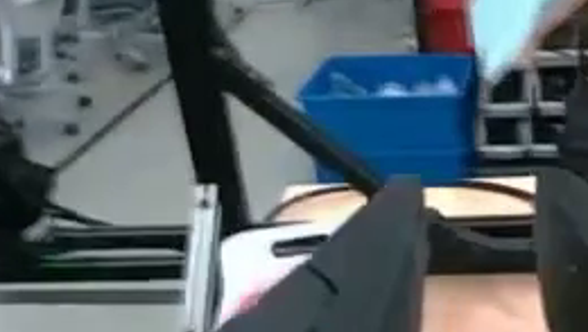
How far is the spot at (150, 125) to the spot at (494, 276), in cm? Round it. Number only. 294
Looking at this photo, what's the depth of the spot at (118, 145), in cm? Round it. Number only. 333
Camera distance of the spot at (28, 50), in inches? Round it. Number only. 139
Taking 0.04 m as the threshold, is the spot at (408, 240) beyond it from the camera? yes
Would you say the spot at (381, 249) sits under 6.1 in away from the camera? yes
